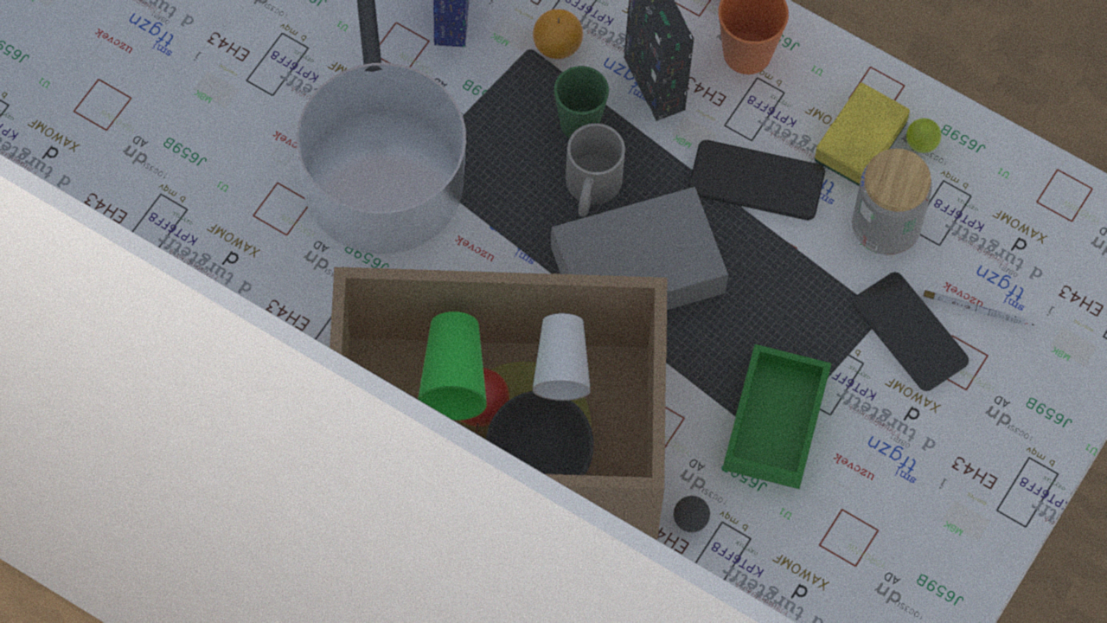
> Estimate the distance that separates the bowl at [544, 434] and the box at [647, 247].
0.26 m
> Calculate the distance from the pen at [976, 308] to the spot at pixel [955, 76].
1.16 m
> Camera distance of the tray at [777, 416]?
4.15 m
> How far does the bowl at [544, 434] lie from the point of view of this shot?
4.10 m
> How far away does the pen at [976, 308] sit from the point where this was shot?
4.21 m
